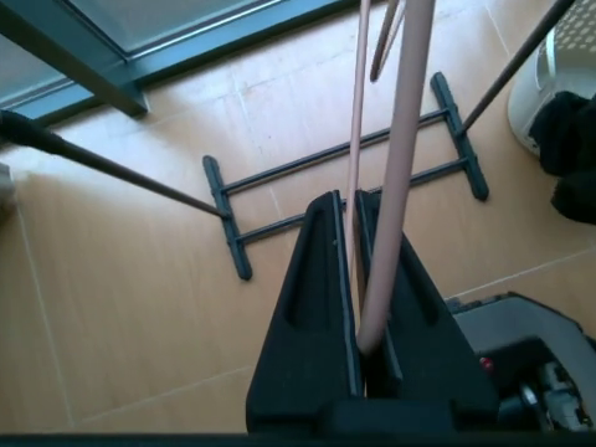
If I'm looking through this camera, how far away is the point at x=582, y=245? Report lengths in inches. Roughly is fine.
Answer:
About 44in.
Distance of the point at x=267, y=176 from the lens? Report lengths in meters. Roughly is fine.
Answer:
About 1.24m.
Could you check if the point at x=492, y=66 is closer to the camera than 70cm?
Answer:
No.
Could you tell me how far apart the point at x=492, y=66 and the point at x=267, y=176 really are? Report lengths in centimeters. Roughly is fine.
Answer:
About 75cm.
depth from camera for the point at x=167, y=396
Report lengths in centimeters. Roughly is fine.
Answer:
About 123cm.
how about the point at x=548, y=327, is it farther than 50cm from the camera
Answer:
Yes.
